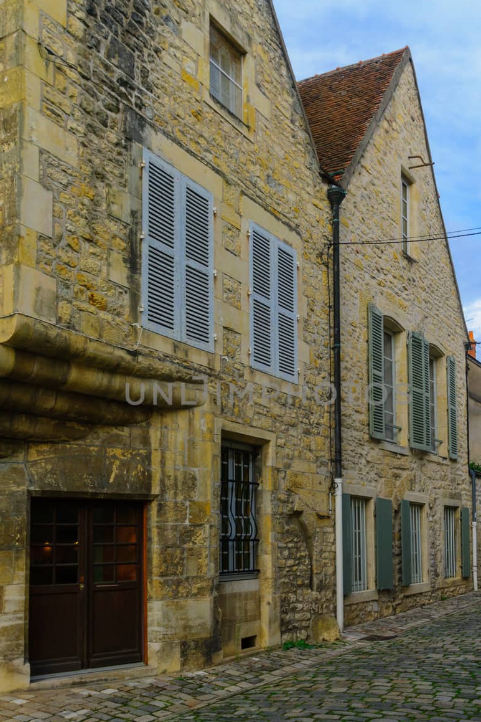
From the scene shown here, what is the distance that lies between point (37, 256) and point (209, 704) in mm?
3750

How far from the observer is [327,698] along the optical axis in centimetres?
682

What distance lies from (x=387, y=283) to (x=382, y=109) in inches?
119

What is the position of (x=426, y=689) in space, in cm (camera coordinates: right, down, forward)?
(156, 276, 702)

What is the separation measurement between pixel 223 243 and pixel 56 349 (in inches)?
122

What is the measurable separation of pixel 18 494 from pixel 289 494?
4133 millimetres

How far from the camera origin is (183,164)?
27.5 ft

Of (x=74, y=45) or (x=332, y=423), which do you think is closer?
(x=74, y=45)

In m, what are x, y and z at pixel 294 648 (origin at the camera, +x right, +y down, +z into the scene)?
(0.60, 3.23, 9.45)

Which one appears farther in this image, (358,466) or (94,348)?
(358,466)

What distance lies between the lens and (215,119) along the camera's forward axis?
901 centimetres

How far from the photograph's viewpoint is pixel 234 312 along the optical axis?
29.9 feet

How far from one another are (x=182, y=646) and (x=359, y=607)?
4.85m

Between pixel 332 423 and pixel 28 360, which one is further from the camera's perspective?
pixel 332 423

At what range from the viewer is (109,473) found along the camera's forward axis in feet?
23.8

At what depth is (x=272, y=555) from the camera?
9.40 meters

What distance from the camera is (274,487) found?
957 centimetres

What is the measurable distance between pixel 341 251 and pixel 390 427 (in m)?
3.27

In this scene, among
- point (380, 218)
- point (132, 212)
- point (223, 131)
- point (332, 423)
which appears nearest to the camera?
point (132, 212)

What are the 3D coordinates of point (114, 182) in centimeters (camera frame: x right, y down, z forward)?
(-108, -153, 741)

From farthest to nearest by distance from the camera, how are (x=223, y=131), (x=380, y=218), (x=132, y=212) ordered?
(x=380, y=218) > (x=223, y=131) > (x=132, y=212)

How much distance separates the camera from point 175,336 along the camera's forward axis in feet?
26.2

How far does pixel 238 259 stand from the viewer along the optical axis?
9267mm
